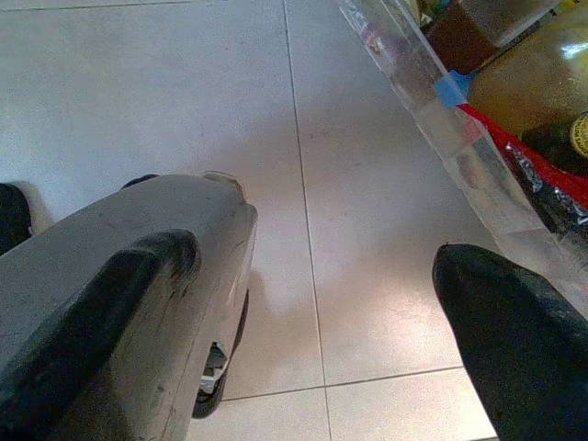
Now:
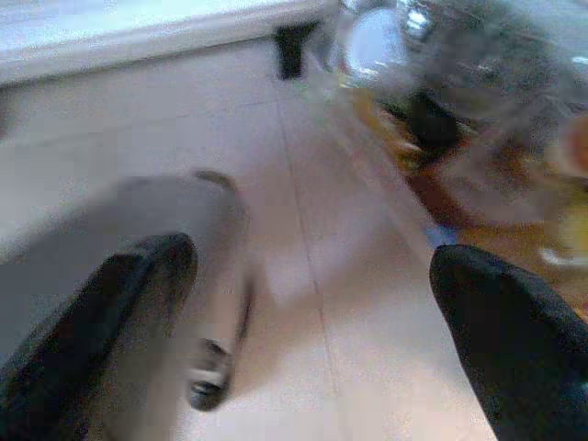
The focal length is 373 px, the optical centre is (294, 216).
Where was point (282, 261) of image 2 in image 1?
[271, 149]
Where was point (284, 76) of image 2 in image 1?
out of view
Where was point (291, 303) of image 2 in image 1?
[278, 191]
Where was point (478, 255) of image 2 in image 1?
on the gripper
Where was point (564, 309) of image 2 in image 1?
on the gripper
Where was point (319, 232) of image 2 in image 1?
[308, 124]
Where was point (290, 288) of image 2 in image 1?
[277, 177]
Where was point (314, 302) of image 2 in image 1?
[300, 192]
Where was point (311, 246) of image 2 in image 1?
[300, 137]
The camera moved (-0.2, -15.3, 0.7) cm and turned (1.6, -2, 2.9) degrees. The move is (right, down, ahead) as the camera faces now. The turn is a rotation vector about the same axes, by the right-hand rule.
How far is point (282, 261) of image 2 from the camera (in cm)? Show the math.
Match in image 1: (271, 149)
Lens distortion: small
Corrected for the turn = (271, 149) rotated by (-1.6, 2, -2.9) degrees = (281, 161)
Disparity in y = 161 - 261 = -100 px
Pixels from centre = 161 - 216 = -55 px
Depth = (focal length × move down - pixels from centre × move ahead) / disparity = (373 × (-15.3) - (-55) × 0.7) / (-100) = (-5706.9 - (-38.5)) / (-100) = -5668.4 / (-100) = 56.7 cm
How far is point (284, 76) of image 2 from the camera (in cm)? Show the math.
Match in image 1: out of view, so can't triangulate
Depth ≈ 54.5 cm
